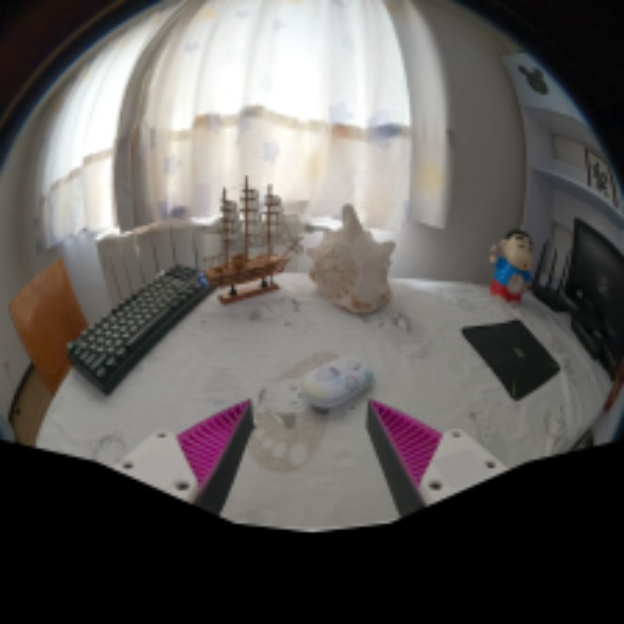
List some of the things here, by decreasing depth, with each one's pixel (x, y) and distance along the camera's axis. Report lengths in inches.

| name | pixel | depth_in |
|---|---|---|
| white radiator | [132, 260] | 28.1 |
| cartoon boy figurine | [511, 257] | 19.6 |
| large conch shell | [349, 271] | 17.9 |
| wooden ship model | [240, 229] | 16.3 |
| white computer mouse | [338, 380] | 11.2 |
| black keyboard | [107, 352] | 9.9 |

